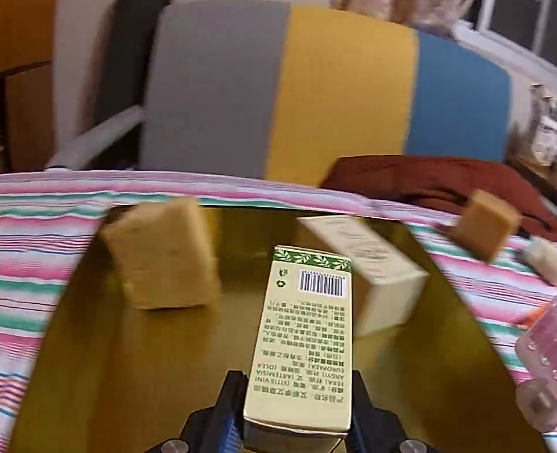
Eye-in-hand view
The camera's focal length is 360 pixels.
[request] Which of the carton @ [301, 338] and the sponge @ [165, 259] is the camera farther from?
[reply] sponge
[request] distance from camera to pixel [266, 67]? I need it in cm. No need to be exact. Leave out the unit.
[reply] 93
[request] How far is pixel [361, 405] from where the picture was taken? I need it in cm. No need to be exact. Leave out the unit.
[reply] 9
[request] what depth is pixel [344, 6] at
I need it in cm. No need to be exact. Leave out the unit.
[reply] 104
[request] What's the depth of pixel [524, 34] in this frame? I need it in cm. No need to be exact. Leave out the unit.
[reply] 114
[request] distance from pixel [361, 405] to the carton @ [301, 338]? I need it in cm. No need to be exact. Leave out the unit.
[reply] 3
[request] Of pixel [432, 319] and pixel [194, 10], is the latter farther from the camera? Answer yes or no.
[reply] yes
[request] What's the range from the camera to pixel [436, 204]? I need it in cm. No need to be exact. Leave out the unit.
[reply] 53
